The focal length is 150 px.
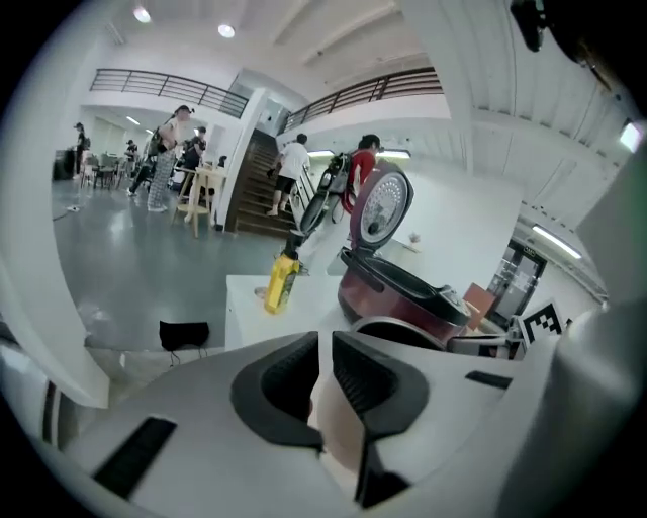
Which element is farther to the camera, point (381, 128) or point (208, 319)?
point (381, 128)

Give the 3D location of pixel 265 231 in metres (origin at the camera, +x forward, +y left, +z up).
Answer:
(2.463, 0.989, 0.452)

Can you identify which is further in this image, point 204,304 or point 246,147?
point 246,147

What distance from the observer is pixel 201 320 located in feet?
2.46

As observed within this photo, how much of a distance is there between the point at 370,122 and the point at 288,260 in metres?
2.74

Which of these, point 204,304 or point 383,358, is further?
point 204,304

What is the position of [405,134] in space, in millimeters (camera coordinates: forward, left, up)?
(1996, -1393, 2114)

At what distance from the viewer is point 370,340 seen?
8.9cm

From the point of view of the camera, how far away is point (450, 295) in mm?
257

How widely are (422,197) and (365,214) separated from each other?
280.2 cm

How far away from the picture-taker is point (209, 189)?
170.4cm

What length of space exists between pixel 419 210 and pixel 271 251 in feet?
8.59

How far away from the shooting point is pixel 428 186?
2347mm

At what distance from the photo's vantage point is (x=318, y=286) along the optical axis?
1.869 ft

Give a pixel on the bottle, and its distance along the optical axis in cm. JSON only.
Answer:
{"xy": [281, 283], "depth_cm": 33.0}

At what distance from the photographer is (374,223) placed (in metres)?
0.48

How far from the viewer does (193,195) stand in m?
1.57
